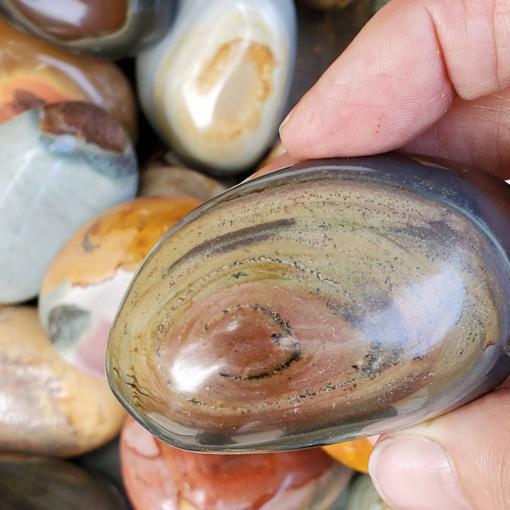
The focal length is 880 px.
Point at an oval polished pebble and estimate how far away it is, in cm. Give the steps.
Location: (101, 275)
Opposite edges: (56, 346), (151, 197)
Size in the image = sqrt((151 - 56)^2 + (346 - 197)^2) = 177 px
Physical size: about 3.7 cm
Distance = focal length * physical size / size in the image = 880 * 3.7 / 177 = 18.4 cm
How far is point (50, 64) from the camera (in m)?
0.204
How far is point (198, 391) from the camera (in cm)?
13.2
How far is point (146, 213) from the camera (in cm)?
18.5
